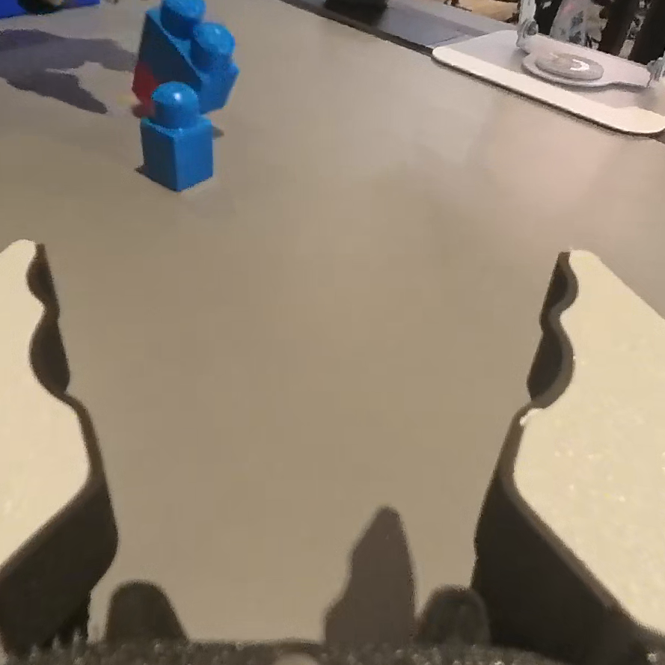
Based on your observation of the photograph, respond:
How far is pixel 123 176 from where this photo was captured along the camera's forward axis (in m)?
0.365

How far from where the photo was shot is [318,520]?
8.55 inches

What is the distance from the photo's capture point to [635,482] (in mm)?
76

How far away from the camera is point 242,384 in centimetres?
25.8

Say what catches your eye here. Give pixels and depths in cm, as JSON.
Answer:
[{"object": "stand", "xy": [568, 75], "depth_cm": 54.3}, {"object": "single blue block", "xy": [178, 140], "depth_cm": 33.6}]

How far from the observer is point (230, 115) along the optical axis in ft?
1.454

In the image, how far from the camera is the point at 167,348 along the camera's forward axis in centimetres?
26.6

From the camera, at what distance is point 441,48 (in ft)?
1.918
